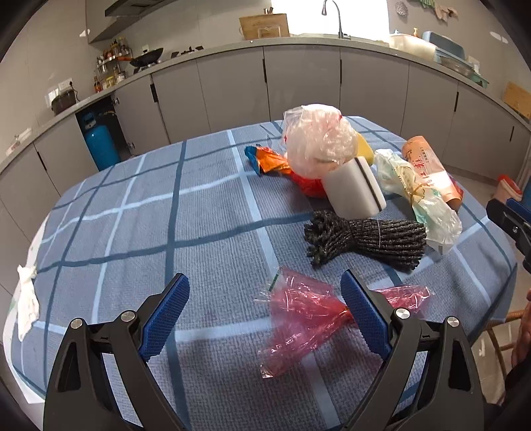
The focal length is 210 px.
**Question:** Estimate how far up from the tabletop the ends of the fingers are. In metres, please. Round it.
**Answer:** To bring its tips level with the tabletop, the hand must descend 0.05 m.

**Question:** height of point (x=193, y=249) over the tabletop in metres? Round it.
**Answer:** Point (x=193, y=249) is 0.00 m above the tabletop.

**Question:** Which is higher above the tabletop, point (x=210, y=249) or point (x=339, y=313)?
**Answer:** Of point (x=210, y=249) and point (x=339, y=313), point (x=339, y=313) is higher.

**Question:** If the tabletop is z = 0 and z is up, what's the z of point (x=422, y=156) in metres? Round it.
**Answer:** Point (x=422, y=156) is 0.03 m above the tabletop.

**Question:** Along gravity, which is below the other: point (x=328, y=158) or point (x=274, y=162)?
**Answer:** The one that's lower is point (x=274, y=162).

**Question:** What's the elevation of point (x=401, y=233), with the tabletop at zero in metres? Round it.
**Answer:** Measured up from the tabletop, point (x=401, y=233) is at 0.03 m.

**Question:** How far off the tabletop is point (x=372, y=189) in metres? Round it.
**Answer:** Measured up from the tabletop, point (x=372, y=189) is at 0.05 m.

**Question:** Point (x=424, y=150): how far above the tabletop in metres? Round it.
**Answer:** Measured up from the tabletop, point (x=424, y=150) is at 0.04 m.

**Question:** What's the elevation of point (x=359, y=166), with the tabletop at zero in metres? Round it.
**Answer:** Relative to the tabletop, the height of point (x=359, y=166) is 0.07 m.

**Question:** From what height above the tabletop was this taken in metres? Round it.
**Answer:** The lens's height over the tabletop is 0.16 m.

